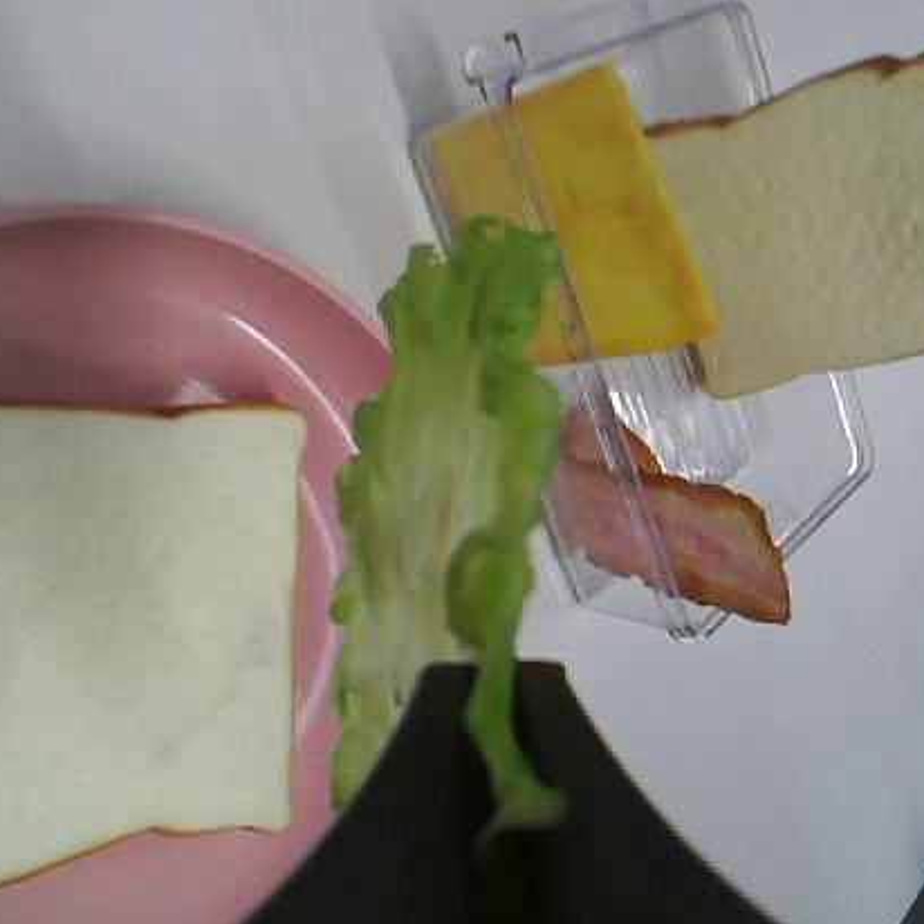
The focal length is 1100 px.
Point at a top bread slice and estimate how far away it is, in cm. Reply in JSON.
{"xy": [878, 218], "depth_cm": 37.0}
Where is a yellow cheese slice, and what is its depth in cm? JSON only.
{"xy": [638, 276], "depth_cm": 30.6}
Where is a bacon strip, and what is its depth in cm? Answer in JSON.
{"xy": [727, 561], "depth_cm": 32.1}
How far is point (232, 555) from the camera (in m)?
0.270
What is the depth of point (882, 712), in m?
0.530
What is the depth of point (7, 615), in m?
0.231
